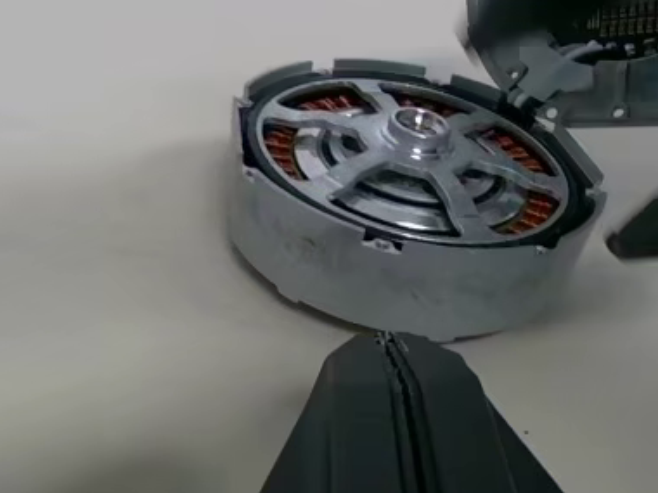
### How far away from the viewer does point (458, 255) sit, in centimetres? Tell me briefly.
Seen from the camera, point (458, 255) lies at a depth of 14.1 centimetres.

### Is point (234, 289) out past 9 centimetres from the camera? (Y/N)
Y

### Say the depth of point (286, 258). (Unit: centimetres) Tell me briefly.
The depth of point (286, 258) is 15.3 centimetres.

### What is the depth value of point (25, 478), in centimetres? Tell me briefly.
The estimated depth of point (25, 478) from the camera is 10.9 centimetres.

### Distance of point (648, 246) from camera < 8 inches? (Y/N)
Y

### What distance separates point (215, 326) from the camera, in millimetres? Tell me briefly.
From the lens, point (215, 326) is about 149 millimetres away.

